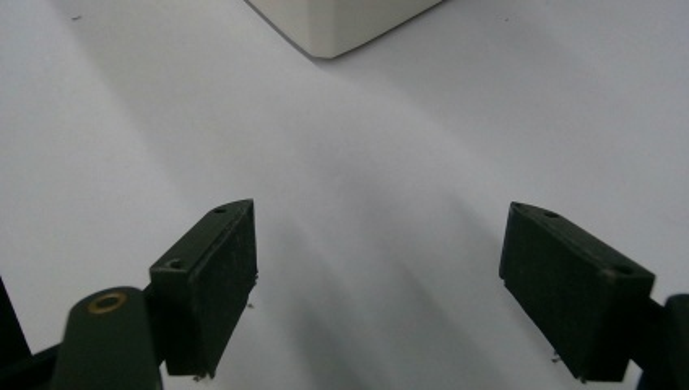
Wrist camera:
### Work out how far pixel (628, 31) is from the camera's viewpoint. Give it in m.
About 0.200 m

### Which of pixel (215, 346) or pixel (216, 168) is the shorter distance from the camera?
Pixel (215, 346)

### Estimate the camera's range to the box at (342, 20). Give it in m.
About 0.152 m

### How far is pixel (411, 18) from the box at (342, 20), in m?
About 0.062 m

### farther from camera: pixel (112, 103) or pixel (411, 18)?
Pixel (411, 18)

